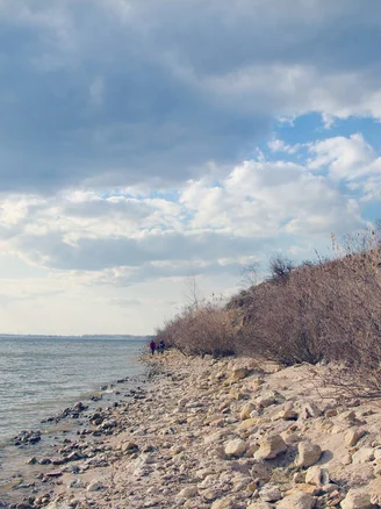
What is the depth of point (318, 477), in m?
5.910
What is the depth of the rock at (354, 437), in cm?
659.0
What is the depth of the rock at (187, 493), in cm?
655.9
